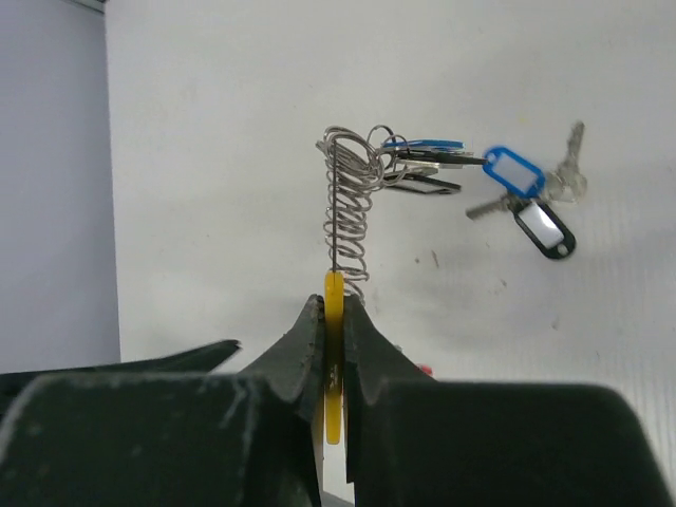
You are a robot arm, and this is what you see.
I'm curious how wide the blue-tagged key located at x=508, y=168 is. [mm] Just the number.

22

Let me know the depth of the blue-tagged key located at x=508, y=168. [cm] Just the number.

29.0

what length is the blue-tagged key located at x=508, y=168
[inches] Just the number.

1.9

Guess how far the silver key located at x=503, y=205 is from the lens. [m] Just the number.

0.294

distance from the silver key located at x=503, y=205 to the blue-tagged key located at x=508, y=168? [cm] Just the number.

2.6

